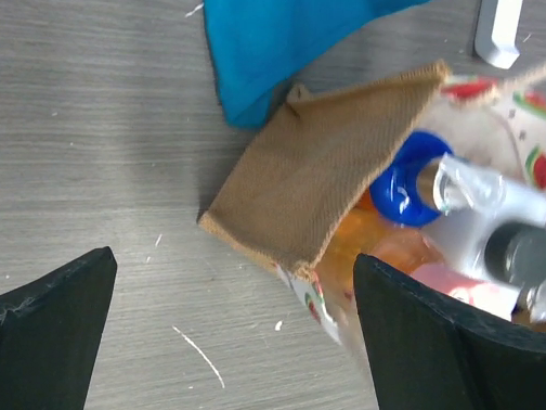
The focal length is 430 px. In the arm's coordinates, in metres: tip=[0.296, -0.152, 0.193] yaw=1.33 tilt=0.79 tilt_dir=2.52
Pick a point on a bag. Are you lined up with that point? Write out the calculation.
Bag: pixel (326, 183)
Spot straight below the gripper: (148, 195)
Offset right in the picture ~ 0.075 m
Offset up in the picture ~ 0.019 m
Picture right, in the arm's axes = (cos(yaw), sin(yaw)) = (cos(1.33), sin(1.33)) = (0.238, 0.971)
Picture up, in the arm's axes = (-sin(yaw), cos(yaw)) = (-0.971, 0.238)
Move = offset right * picture right + offset up * picture up = 0.075 * (0.238, 0.971) + 0.019 * (-0.971, 0.238) = (-0.001, 0.077) m
New position = tip + move = (0.296, -0.152) + (-0.001, 0.077) = (0.295, -0.075) m
Distance to move = sqrt((-0.001)**2 + 0.077**2) = 0.077 m
Lined up (within 0.02 m)? 0.077 >= 0.02, so no
